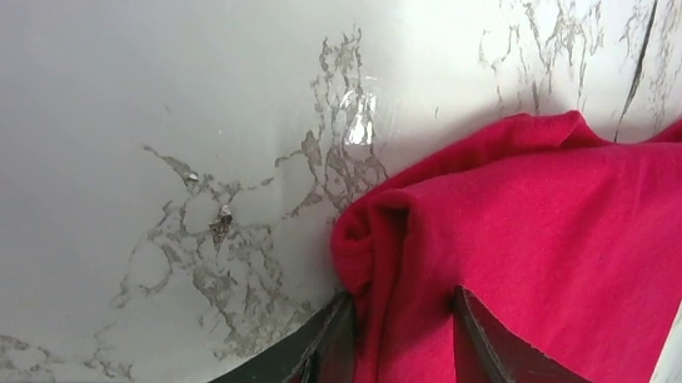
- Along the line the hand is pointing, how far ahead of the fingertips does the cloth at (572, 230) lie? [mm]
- 43 millimeters
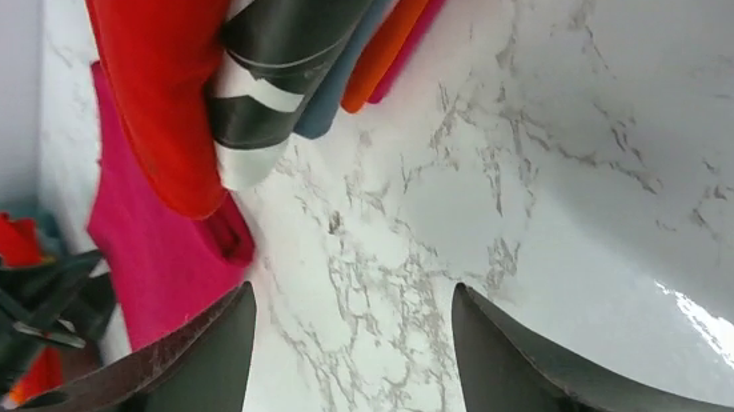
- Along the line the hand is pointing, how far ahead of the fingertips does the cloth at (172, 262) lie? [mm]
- 140 millimeters
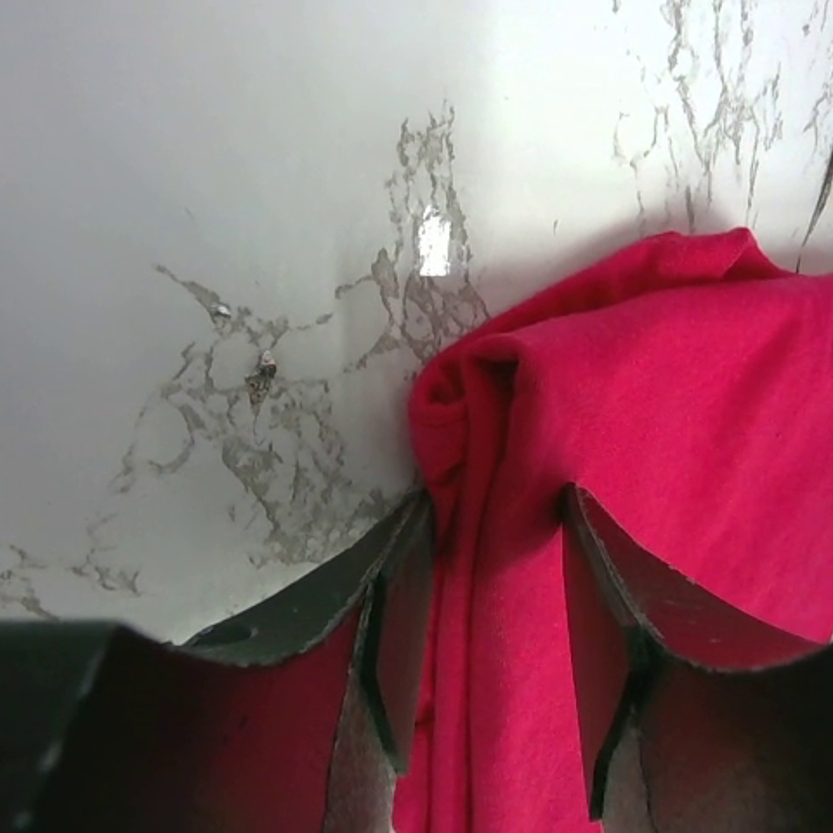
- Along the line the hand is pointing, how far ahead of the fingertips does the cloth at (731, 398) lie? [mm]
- 44 millimeters
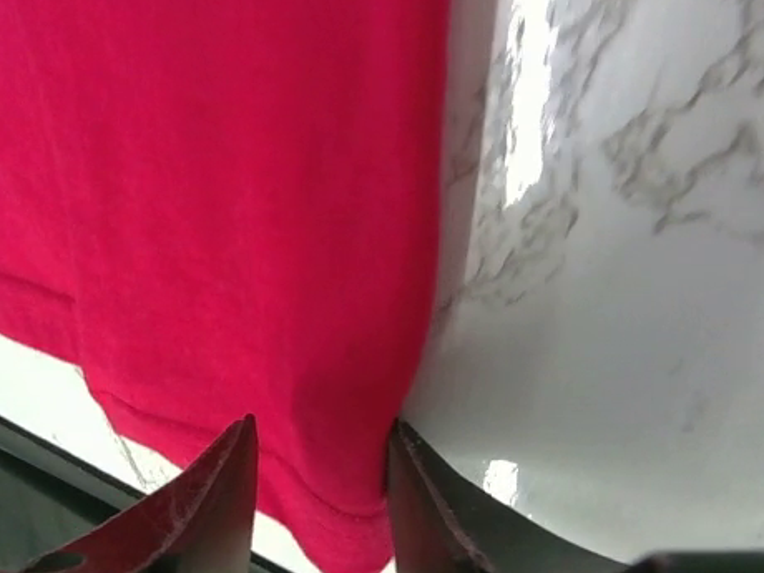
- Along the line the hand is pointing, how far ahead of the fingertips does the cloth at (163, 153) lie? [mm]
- 52 millimeters
